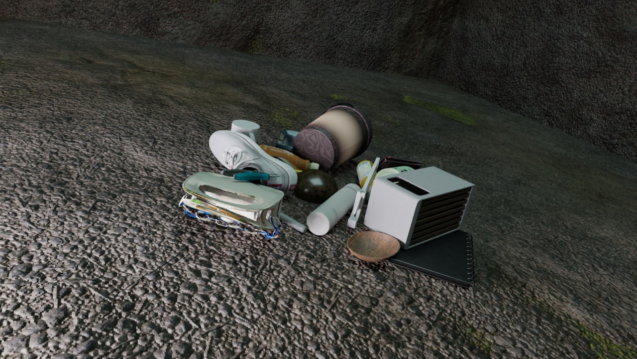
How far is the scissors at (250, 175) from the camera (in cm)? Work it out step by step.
Edges: (221, 171), (278, 176)
Actual span across the view: about 11.9 cm
Apparent span = sqrt((278 - 221)^2 + (176 - 171)^2) = 57 px
Focal length: about 460 px
Depth = focal length * actual span / apparent span = 460 * 11.9 / 57 = 96.0 cm
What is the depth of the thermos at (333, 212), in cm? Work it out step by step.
Edges: (310, 231), (358, 185)
Actual span across the view: about 15.1 cm
Apparent span = sqrt((358 - 310)^2 + (231 - 185)^2) = 66 px
Depth = focal length * actual span / apparent span = 460 * 15.1 / 66 = 105.2 cm
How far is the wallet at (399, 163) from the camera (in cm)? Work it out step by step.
Edges: (378, 165), (421, 163)
Actual span across the view: about 12.5 cm
Apparent span = sqrt((421 - 378)^2 + (165 - 163)^2) = 43 px
Depth = focal length * actual span / apparent span = 460 * 12.5 / 43 = 133.7 cm
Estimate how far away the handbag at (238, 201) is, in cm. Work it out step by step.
Edges: (182, 188), (279, 216)
Actual span across the view: about 19.0 cm
Apparent span = sqrt((279 - 182)^2 + (216 - 188)^2) = 101 px
Depth = focal length * actual span / apparent span = 460 * 19.0 / 101 = 86.5 cm
